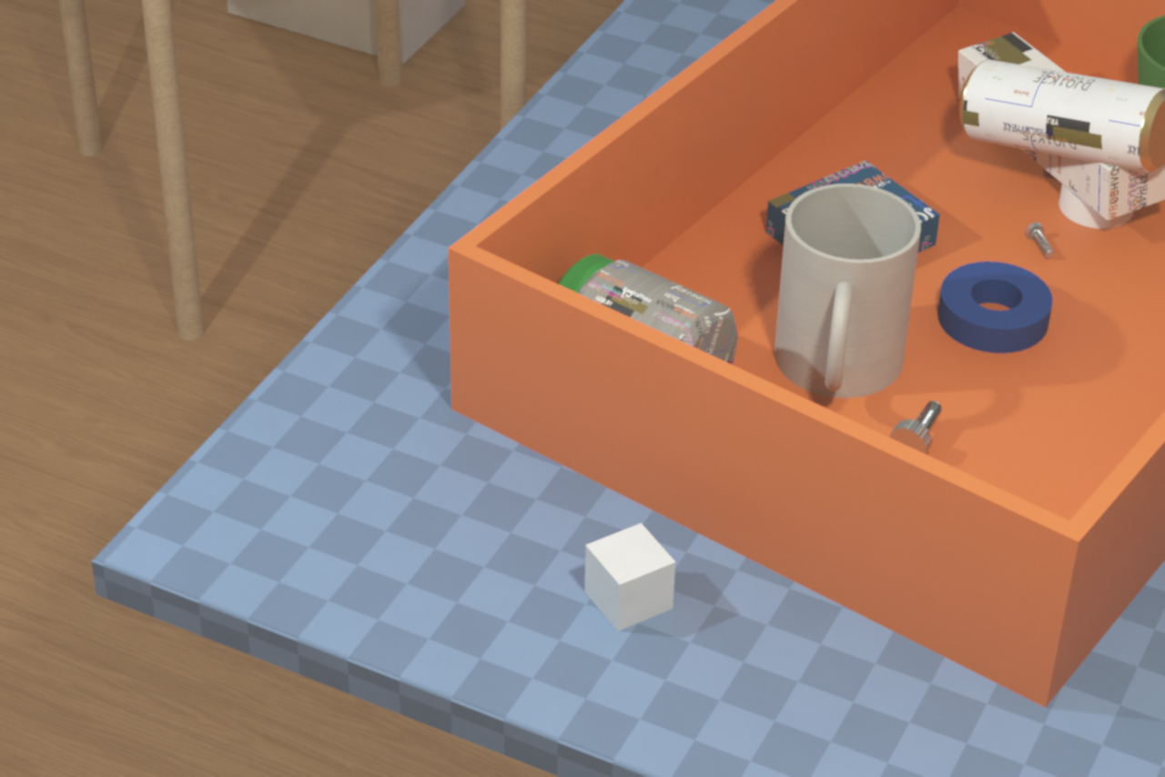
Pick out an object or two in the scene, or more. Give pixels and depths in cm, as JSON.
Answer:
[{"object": "mug", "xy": [844, 298], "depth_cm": 143.2}]

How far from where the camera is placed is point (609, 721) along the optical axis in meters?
1.300

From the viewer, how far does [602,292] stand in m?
1.456

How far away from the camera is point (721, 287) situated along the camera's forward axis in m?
1.584

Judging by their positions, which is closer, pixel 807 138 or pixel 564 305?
pixel 564 305

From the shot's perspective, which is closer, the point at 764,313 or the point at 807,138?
the point at 764,313

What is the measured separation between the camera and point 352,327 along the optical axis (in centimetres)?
155.0

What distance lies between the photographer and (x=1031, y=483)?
1.445 meters

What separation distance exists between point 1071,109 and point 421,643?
1.829 ft

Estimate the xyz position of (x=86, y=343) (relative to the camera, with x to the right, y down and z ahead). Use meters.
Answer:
(-0.532, -0.048, 2.671)

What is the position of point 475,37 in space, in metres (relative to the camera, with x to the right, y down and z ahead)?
(-0.136, -0.445, 3.159)

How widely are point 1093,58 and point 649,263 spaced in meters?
0.414

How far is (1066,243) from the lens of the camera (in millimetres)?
1626

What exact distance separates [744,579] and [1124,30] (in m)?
0.610

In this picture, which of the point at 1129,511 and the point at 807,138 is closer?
the point at 1129,511

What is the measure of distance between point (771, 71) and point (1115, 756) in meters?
0.553

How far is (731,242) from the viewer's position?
162.1 cm

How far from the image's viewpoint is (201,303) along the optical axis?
272.9 cm
